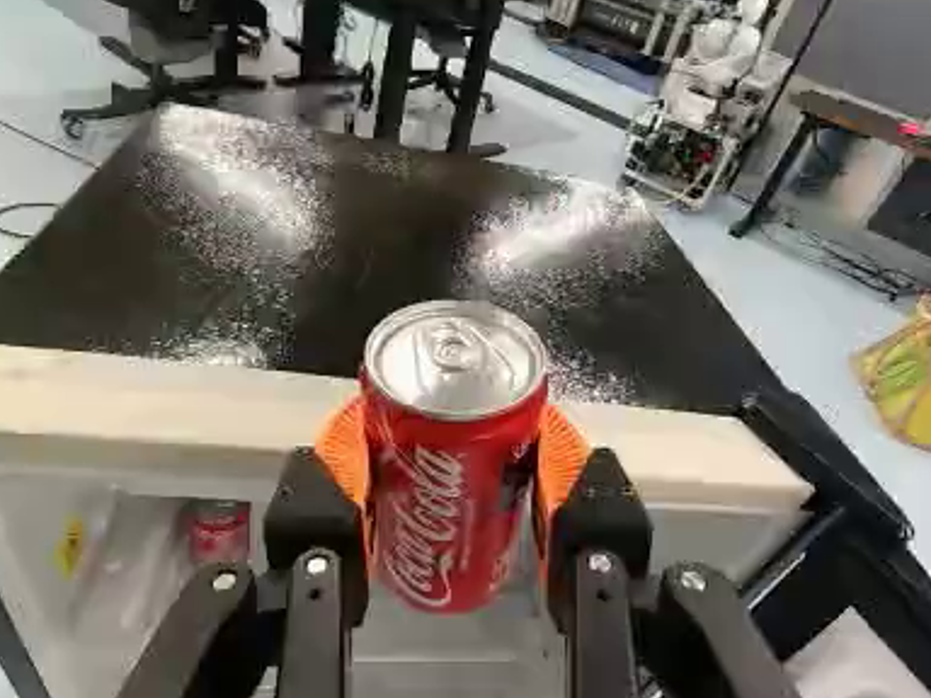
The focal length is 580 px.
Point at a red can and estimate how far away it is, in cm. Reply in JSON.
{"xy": [449, 367], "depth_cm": 13.2}
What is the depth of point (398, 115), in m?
2.19
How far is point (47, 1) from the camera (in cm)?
314.4
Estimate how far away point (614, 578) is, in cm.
12.3
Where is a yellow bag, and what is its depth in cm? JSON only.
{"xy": [929, 379], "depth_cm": 174.9}
